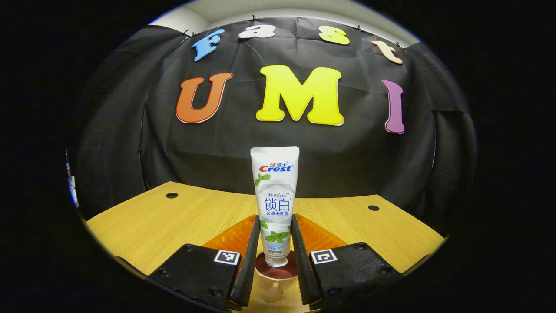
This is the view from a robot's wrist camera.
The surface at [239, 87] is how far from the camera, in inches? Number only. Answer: 20.1
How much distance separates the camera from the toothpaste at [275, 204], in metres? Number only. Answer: 0.115
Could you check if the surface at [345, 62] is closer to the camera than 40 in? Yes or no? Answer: Yes
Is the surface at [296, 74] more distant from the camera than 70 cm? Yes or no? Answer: No
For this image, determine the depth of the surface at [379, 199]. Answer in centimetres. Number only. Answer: 53.9
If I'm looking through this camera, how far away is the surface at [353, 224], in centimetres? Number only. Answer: 36.4
